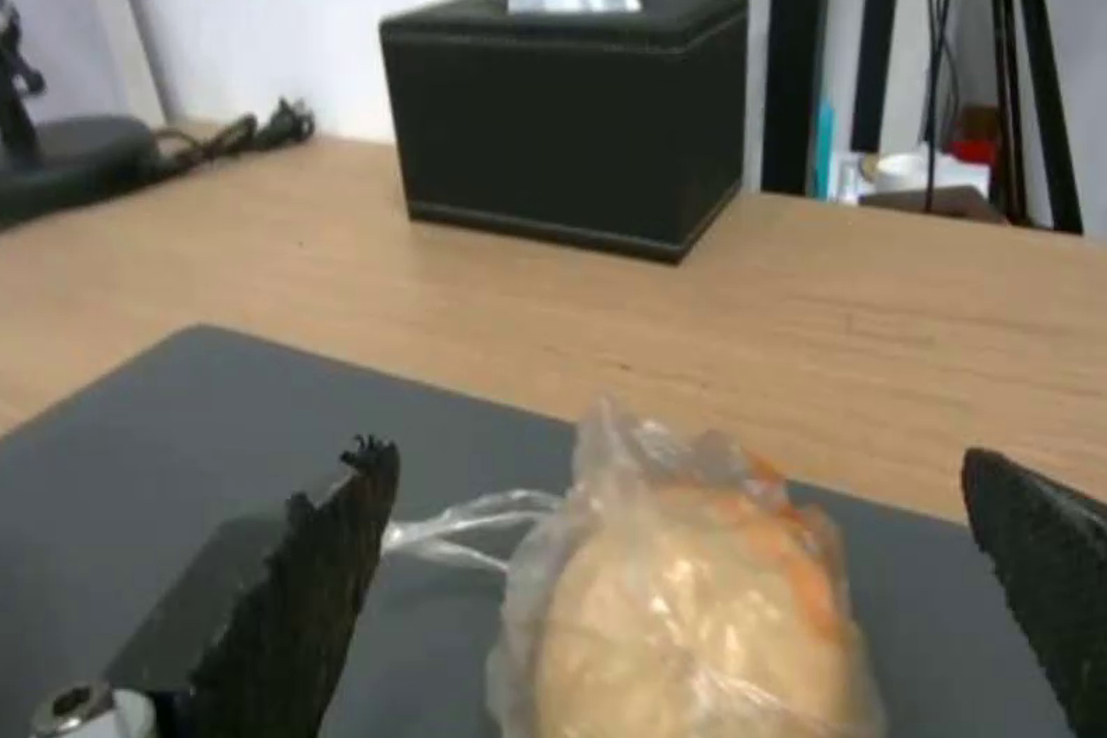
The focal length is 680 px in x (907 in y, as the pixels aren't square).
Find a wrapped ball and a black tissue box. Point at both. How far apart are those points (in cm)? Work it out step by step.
Wrapped ball: at (688, 698), depth ≈ 13.2 cm
Black tissue box: at (563, 118), depth ≈ 38.7 cm
Gap across the image ≈ 18.7 cm
Depth gap = 38.7 − 13.2 = 25.5 cm
Distance = √(gap across the image² + depth gap²) = √(18.7² + 25.5²) = 31.6 cm
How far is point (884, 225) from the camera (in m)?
0.412
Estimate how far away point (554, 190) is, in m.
0.408
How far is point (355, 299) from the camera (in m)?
0.379
